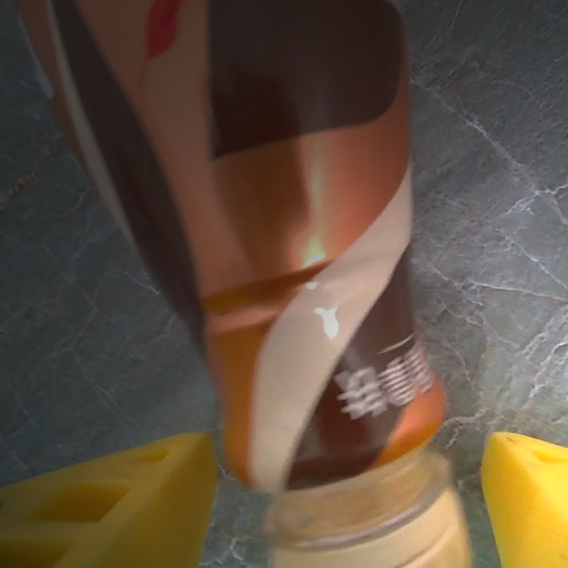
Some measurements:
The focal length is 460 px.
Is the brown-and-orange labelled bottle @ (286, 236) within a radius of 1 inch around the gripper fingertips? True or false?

false

